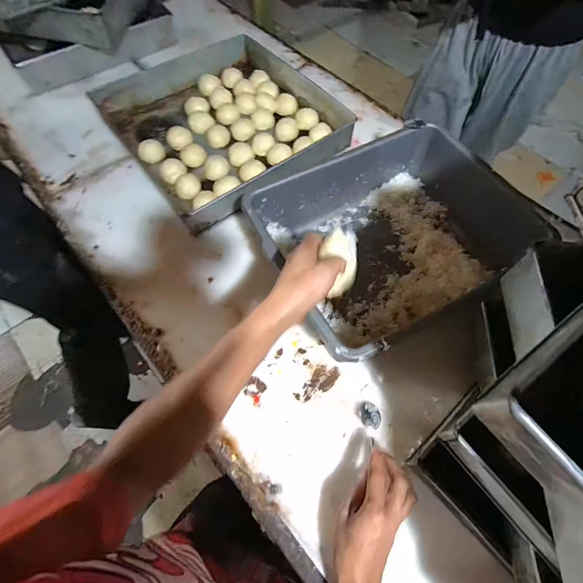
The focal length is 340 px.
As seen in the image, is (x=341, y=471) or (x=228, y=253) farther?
(x=228, y=253)

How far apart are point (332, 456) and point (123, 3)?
41.20 inches

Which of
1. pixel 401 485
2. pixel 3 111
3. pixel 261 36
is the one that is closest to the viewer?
pixel 401 485

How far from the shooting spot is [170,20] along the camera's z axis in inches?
34.87

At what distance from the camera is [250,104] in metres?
0.777

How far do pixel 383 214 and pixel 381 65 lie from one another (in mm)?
2248

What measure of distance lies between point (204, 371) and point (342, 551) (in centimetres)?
24.9

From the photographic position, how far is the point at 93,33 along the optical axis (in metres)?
0.784

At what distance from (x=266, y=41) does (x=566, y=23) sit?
0.740 meters

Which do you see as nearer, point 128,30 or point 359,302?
point 359,302

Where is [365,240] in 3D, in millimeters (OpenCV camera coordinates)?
(140, -96, 629)

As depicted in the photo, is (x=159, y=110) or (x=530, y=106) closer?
(x=159, y=110)

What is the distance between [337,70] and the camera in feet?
7.815

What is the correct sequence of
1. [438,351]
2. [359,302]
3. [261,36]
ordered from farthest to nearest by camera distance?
[261,36]
[359,302]
[438,351]

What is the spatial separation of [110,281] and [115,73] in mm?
596

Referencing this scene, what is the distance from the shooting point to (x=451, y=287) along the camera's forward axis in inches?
21.00

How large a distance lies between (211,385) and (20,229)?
0.823 m

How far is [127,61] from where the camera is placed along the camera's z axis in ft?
2.825

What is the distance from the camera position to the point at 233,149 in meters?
0.700

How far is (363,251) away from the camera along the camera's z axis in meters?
0.612

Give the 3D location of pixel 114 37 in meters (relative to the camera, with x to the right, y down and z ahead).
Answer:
(-0.418, -0.600, 0.792)

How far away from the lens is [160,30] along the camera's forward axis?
2.912 feet

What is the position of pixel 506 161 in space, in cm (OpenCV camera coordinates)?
(88.7, -53.7, 138.7)
